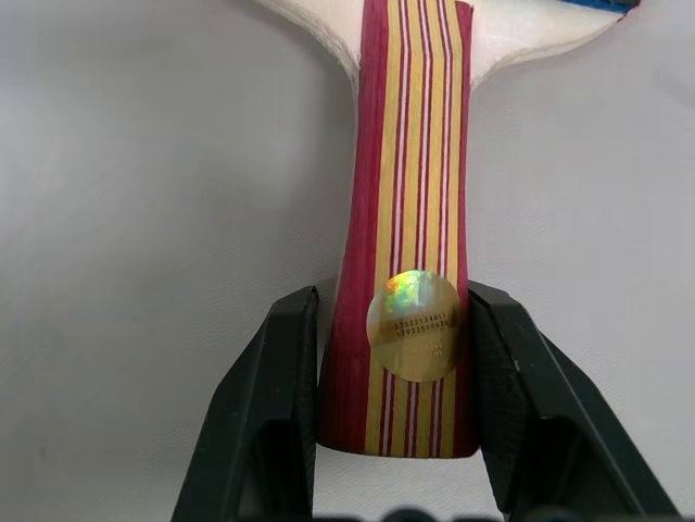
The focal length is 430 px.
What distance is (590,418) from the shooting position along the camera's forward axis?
0.061m

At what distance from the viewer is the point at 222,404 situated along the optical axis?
6.4cm

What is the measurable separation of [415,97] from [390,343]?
5.1 cm

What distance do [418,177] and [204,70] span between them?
0.068m

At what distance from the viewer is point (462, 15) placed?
97 millimetres

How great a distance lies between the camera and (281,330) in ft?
0.238

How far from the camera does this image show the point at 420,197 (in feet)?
0.282

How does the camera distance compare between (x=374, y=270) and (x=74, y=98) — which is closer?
(x=374, y=270)

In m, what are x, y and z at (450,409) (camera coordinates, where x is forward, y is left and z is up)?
(0.078, -0.019, -0.027)

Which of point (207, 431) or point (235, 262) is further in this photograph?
point (235, 262)

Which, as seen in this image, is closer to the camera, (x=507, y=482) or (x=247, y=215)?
(x=507, y=482)

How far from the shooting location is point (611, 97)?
13.2 centimetres

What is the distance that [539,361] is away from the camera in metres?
0.066

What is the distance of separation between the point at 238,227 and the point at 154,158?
28mm

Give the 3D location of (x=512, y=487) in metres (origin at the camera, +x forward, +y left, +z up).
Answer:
(0.066, -0.026, -0.035)

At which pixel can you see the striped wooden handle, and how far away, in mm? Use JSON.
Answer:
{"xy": [407, 196], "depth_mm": 86}

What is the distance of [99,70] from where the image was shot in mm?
110

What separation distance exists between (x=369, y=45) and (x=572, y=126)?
0.073 m
